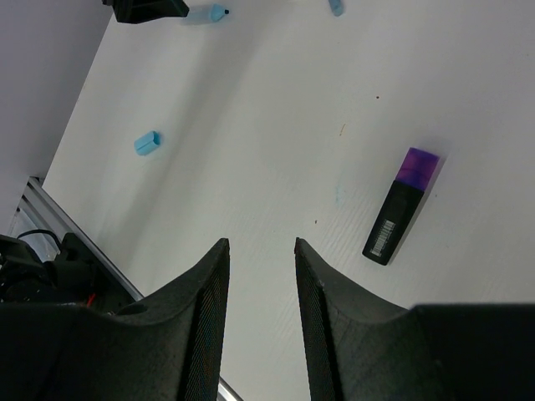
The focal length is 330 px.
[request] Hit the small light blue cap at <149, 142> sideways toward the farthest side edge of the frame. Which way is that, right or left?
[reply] right
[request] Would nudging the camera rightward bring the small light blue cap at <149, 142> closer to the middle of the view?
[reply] no
